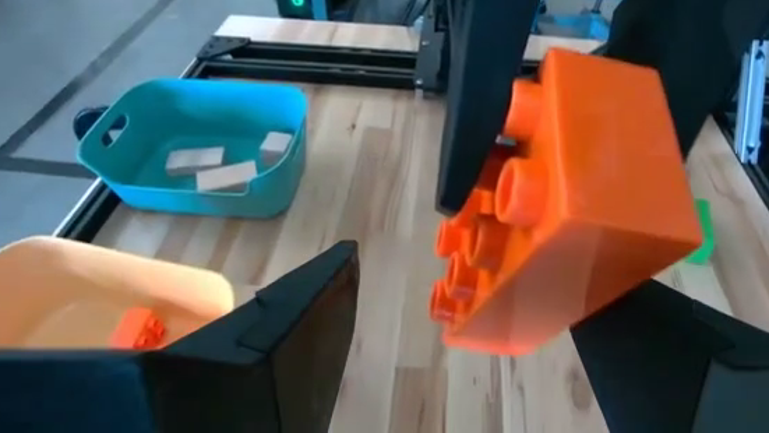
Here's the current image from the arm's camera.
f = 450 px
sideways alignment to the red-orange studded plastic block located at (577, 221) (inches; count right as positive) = 0.4
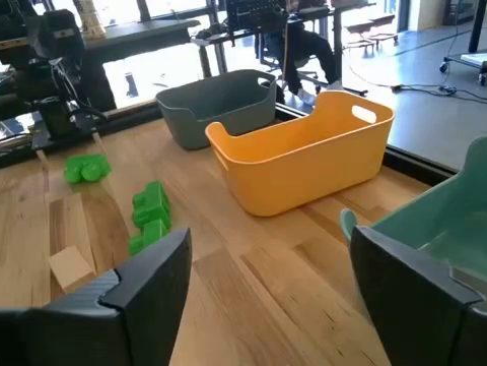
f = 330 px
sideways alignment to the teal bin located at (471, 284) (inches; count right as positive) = 1.4
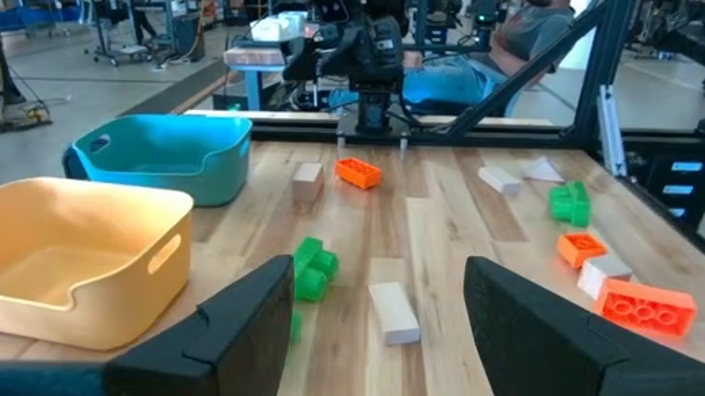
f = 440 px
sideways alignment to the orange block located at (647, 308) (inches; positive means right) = 9.3
